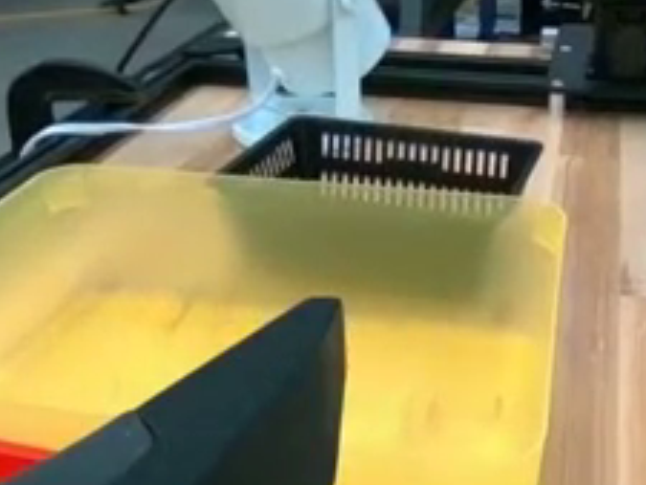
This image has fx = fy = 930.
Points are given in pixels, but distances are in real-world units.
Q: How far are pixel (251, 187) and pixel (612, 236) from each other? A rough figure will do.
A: Approx. 8 inches
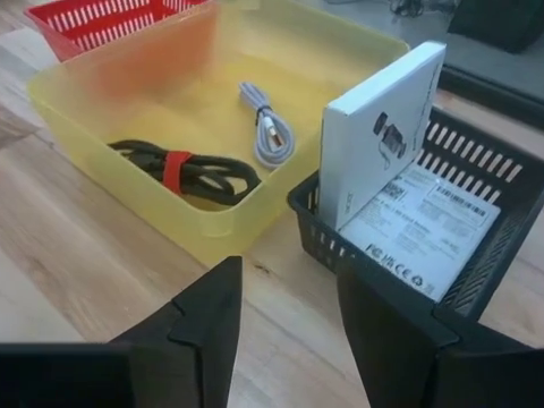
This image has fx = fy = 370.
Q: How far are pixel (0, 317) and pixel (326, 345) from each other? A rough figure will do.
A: Approx. 8 inches
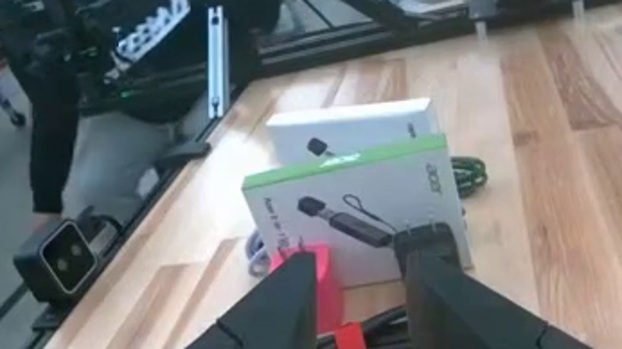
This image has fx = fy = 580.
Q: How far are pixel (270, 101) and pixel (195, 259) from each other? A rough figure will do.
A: Approx. 12 inches
